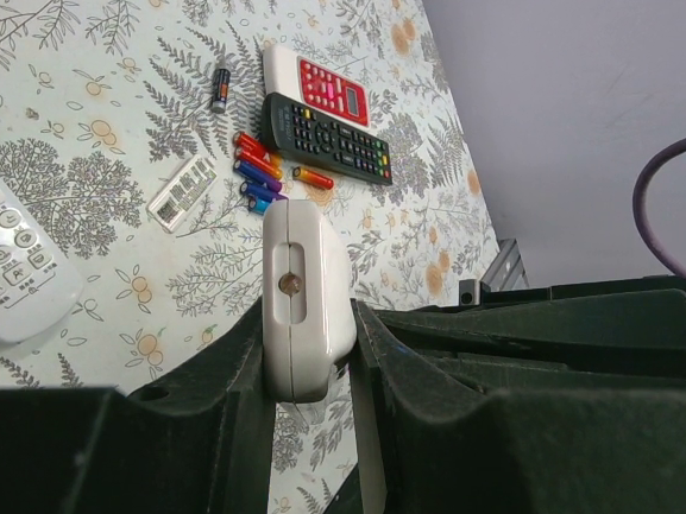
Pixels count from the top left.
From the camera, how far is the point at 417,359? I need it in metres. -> About 0.096 metres.
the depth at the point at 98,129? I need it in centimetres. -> About 26.6 centimetres.
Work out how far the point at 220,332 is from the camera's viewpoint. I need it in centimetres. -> About 31.5 centimetres.
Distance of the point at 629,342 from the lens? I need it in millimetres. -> About 166 millimetres.
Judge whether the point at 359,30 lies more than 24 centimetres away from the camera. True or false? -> True.
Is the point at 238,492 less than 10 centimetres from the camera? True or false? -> True.
